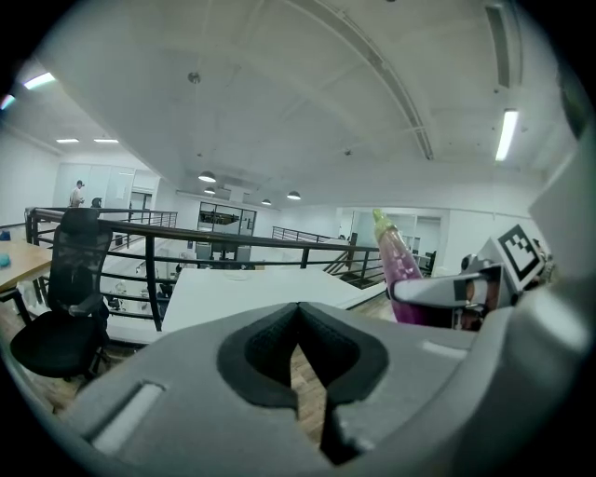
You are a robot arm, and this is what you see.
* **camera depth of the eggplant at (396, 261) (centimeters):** 15
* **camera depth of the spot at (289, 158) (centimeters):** 454
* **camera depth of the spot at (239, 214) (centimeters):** 688
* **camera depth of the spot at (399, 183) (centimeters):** 399
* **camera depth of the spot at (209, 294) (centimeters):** 61
